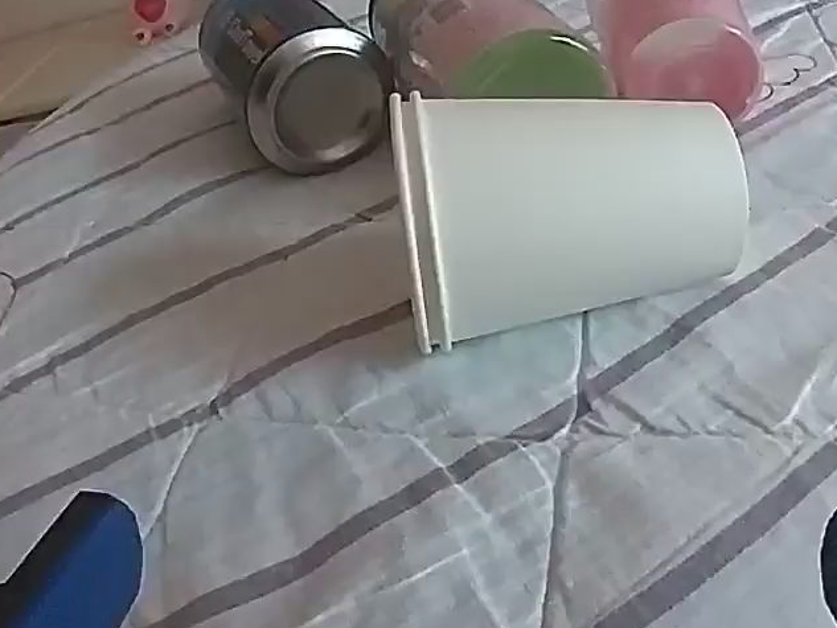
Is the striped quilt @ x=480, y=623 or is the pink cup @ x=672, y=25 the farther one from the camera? pink cup
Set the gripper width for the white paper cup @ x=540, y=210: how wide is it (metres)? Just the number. 0.056
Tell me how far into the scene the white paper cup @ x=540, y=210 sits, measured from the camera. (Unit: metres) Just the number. 0.202
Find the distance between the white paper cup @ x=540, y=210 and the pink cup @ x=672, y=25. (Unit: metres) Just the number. 0.119
